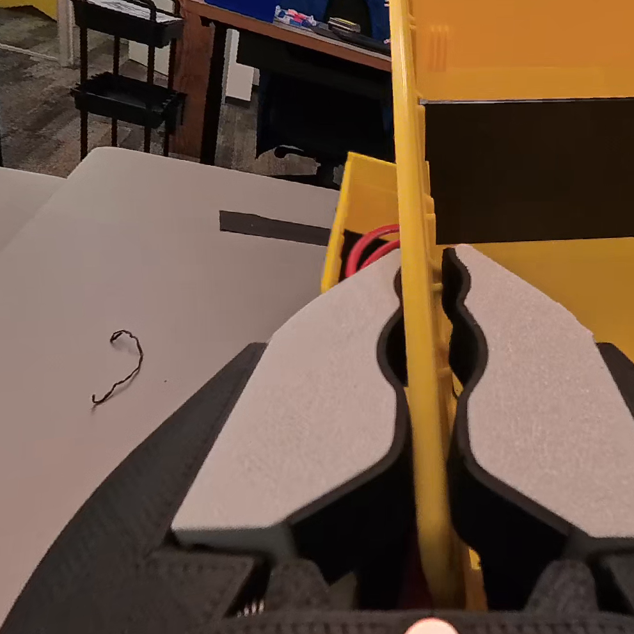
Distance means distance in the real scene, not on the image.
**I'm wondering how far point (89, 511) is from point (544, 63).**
29.9 cm

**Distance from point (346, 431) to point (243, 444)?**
1.5 cm

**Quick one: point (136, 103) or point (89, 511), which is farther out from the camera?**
Point (136, 103)

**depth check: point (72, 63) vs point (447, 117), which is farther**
Point (72, 63)

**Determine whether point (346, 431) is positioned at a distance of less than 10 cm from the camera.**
Yes

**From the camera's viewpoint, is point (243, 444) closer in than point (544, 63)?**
Yes

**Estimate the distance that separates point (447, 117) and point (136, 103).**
207.8 cm

